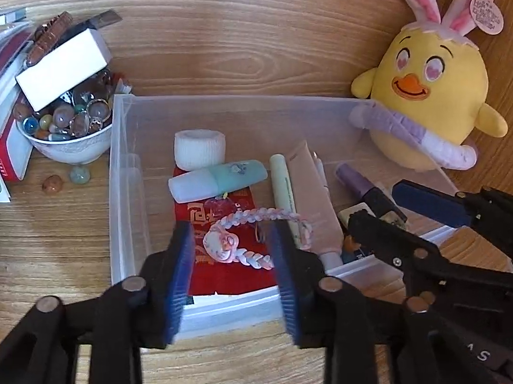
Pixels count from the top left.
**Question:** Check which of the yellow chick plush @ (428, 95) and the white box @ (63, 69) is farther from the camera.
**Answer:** The yellow chick plush is farther.

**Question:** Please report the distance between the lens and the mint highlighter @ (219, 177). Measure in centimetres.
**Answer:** Estimated at 19.7 centimetres.

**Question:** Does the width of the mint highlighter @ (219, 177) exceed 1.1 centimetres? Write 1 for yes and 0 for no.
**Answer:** 1

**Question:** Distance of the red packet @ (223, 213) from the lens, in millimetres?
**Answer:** Estimated at 181 millimetres.

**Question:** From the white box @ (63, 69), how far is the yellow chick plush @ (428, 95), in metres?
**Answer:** 0.340 metres or so.

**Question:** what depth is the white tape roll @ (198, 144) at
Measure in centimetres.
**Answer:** 20.8 centimetres or so.

